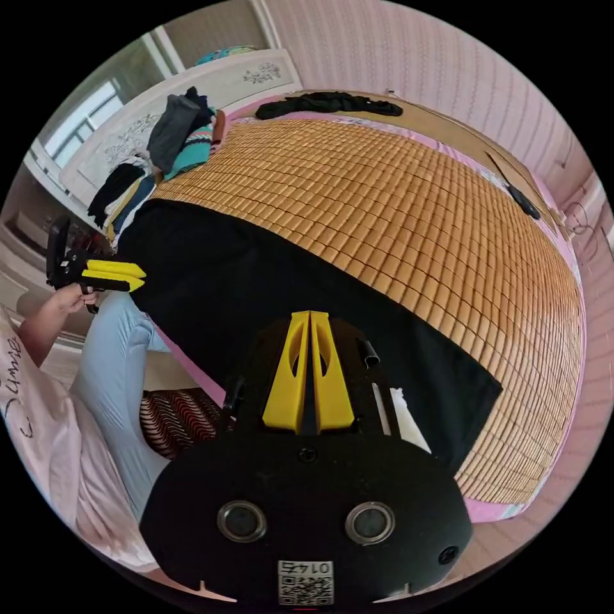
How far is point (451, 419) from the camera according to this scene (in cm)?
19.8

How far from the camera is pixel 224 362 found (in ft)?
0.842

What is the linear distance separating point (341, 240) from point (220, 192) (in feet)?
1.304

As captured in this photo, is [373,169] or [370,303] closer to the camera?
[370,303]

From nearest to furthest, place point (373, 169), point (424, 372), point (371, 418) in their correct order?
point (371, 418) < point (424, 372) < point (373, 169)

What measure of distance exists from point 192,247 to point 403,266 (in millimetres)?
411

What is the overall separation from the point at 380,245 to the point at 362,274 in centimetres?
7.4

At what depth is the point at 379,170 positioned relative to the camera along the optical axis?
365 mm

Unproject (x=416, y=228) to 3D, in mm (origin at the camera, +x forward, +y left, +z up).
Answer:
(303, -219, 173)

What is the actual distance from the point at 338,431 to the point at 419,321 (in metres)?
0.256

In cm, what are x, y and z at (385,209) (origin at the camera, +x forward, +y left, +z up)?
(32.6, -16.6, 22.4)

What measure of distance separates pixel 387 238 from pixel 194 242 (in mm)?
390

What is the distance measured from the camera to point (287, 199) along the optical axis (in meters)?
0.368

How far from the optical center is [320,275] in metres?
0.291

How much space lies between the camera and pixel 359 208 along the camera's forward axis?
1.103ft

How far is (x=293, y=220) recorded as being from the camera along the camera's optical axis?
1.134ft

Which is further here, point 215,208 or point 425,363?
point 215,208

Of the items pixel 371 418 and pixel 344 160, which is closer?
pixel 371 418

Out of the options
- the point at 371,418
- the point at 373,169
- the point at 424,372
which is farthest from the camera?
the point at 373,169

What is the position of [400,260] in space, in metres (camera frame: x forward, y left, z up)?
(0.288, -0.165, 0.095)

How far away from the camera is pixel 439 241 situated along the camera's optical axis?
0.943 feet

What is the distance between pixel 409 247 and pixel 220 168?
665 mm

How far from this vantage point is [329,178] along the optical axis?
377mm
